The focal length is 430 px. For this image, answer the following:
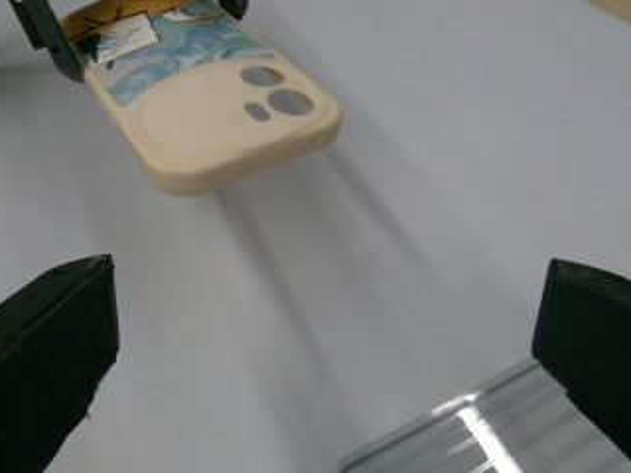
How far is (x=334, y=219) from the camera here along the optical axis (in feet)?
0.85

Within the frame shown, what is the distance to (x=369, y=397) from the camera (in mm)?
199

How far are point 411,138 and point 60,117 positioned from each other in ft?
0.89

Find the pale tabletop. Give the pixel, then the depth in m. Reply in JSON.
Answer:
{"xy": [456, 148], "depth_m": 0.289}

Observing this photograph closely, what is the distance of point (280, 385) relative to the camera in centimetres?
20.3

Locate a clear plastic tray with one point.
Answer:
(466, 434)

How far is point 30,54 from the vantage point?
1.266ft

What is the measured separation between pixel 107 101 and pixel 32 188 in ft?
0.55

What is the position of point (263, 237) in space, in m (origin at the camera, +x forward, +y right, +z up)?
(0.253, -0.031, -0.001)

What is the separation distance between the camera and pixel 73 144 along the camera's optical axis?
0.31 m

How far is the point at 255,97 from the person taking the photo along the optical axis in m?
0.17

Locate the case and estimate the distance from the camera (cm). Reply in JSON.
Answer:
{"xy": [204, 97], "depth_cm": 16.5}

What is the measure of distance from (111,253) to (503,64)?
31.6 cm

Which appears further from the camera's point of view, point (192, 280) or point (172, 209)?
point (172, 209)

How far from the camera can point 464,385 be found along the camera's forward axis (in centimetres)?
20.1

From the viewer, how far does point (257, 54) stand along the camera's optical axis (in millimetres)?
187

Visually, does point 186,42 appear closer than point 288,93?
No

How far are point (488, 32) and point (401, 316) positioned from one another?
0.27 m

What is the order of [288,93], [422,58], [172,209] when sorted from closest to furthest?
[288,93], [172,209], [422,58]

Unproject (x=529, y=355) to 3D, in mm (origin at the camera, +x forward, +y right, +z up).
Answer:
(208, 100, -56)
